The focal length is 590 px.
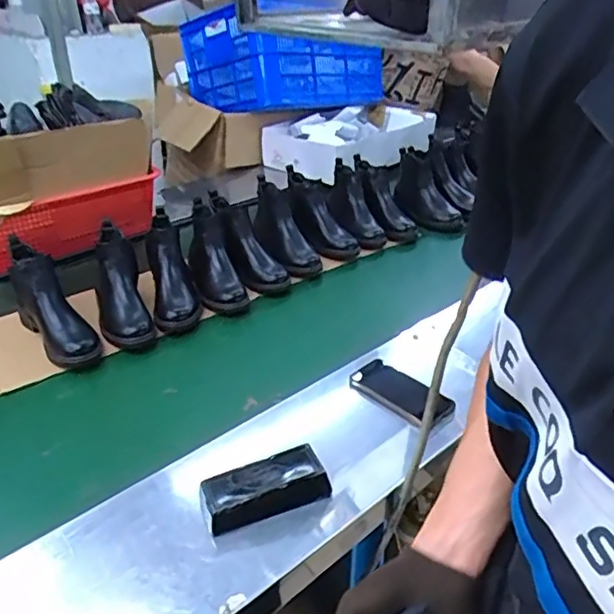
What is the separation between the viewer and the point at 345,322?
1.13m

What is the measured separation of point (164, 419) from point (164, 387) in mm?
88

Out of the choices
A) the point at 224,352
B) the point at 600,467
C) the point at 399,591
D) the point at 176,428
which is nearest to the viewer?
the point at 600,467

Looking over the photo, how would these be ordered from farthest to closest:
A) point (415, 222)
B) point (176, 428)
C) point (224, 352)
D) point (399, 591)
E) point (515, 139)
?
point (415, 222) > point (224, 352) > point (176, 428) > point (399, 591) > point (515, 139)

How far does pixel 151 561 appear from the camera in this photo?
67.0 centimetres

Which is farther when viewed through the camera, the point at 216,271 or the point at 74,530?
the point at 216,271

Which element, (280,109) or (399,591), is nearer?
(399,591)

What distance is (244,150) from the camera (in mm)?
1732

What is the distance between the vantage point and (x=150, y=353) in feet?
3.43

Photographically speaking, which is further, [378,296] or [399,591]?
[378,296]

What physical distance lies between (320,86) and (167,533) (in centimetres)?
139.0

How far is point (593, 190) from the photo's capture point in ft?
0.82

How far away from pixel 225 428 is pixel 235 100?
1.10 m

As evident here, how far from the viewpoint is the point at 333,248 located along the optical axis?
133.0 cm

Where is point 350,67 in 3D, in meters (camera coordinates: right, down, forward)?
(0.132, -0.728, 1.789)

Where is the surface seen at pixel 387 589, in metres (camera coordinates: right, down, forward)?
(0.060, 0.212, 0.442)

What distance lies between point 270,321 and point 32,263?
43.9 centimetres

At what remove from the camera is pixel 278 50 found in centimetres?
156.8

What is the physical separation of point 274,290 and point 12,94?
1.13 meters

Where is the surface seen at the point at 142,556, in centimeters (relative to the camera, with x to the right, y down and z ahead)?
(-18.8, 28.5, 67.5)

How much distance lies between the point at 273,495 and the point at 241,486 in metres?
0.04

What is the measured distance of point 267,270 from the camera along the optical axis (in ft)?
3.91

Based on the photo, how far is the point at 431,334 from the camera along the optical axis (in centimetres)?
109.5
